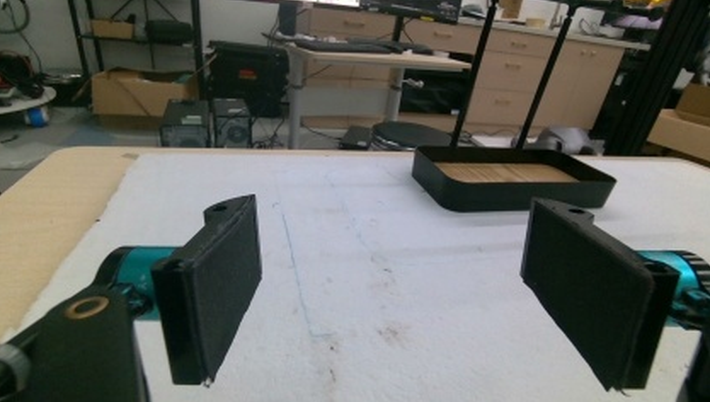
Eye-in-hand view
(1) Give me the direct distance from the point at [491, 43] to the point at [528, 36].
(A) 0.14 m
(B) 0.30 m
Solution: (B) 0.30 m
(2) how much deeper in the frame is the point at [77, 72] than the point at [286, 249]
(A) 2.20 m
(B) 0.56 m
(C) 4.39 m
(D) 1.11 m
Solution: (A) 2.20 m
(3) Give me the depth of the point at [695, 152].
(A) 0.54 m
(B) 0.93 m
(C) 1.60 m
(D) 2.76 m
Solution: (C) 1.60 m
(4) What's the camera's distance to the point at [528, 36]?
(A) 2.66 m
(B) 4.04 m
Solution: (A) 2.66 m
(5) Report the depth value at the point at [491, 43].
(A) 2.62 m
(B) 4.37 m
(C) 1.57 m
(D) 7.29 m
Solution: (A) 2.62 m
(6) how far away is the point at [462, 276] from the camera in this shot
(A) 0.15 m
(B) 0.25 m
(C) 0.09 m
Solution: (B) 0.25 m
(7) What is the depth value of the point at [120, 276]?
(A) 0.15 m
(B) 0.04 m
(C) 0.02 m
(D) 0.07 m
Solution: (D) 0.07 m
